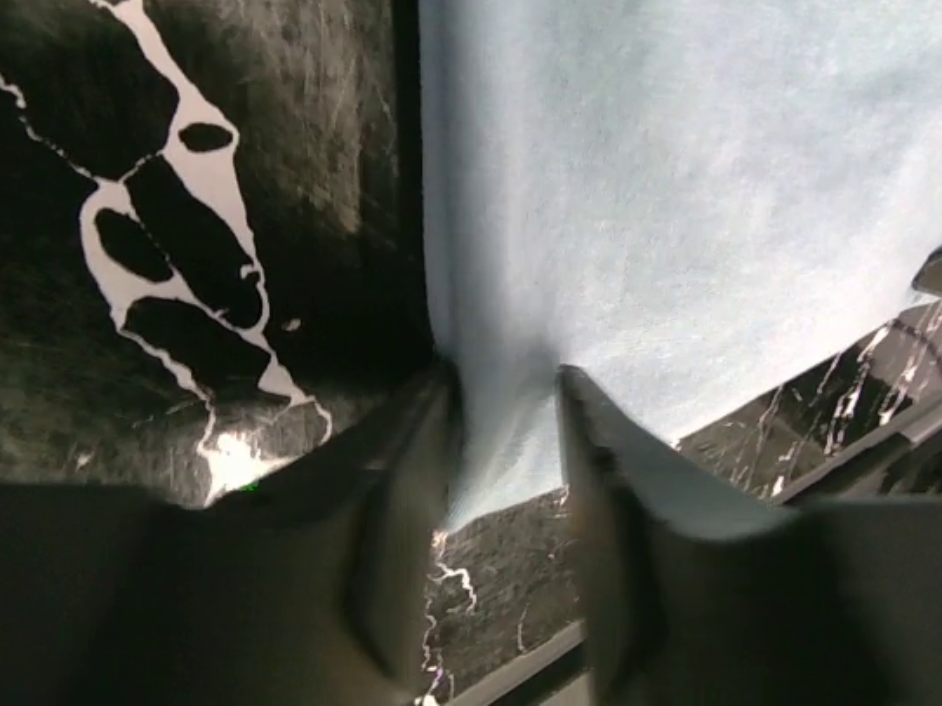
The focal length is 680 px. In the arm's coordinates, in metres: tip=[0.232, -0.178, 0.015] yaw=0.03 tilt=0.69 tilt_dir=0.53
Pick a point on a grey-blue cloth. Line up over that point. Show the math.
Grey-blue cloth: pixel (722, 96)
Where the gripper would land: (497, 382)
Gap right in the picture ~ 0.057 m
Gap up in the picture ~ 0.055 m
Picture right, in the arm's axes = (cos(yaw), sin(yaw)) = (cos(0.03), sin(0.03)) = (1.000, 0.030)
Picture up, in the arm's axes = (-sin(yaw), cos(yaw)) = (-0.030, 1.000)
Move = gap right * picture right + gap up * picture up = 0.057 * (1.000, 0.030) + 0.055 * (-0.030, 1.000) = (0.055, 0.057) m
Target = tip + move = (0.232, -0.178) + (0.055, 0.057) = (0.287, -0.121) m
Distance to move = sqrt(0.055**2 + 0.057**2) = 0.079 m
Lined up to begin with (within 0.02 m)? 0.079 >= 0.02, so no
